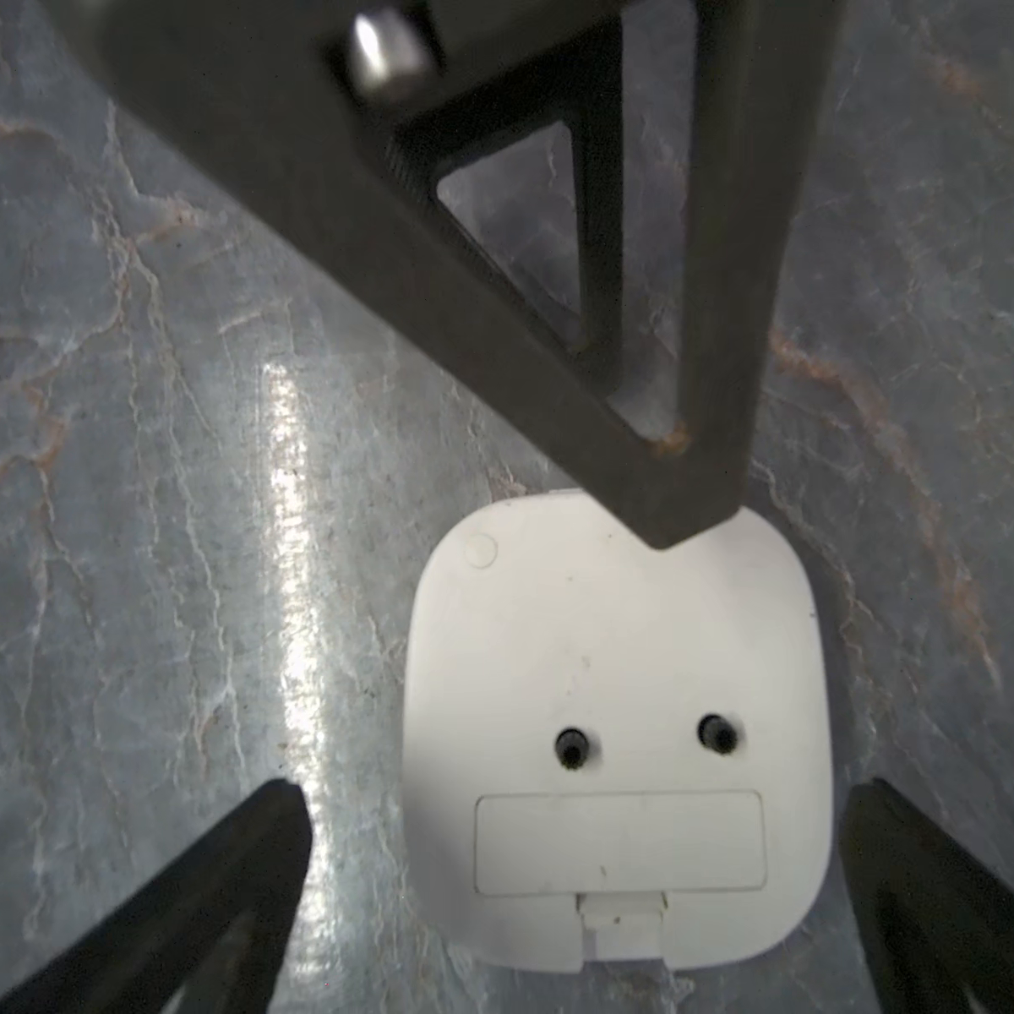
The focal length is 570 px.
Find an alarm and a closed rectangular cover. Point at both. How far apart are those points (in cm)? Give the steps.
Alarm: pixel (618, 702), depth ≈ 11.6 cm
Closed rectangular cover: pixel (618, 843), depth ≈ 11.1 cm
Offset in the image plane ≈ 2.4 cm
Depth offset = 11.6 - 11.1 = 0.5 cm
Total distance = √(offset in the image plane² + depth offset²) = √(2.4² + 0.5²) = 2.5 cm
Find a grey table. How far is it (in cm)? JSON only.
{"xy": [106, 526], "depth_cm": 16.1}
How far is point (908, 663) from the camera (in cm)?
15.8
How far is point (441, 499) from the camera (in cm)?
16.4
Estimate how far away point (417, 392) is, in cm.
16.9
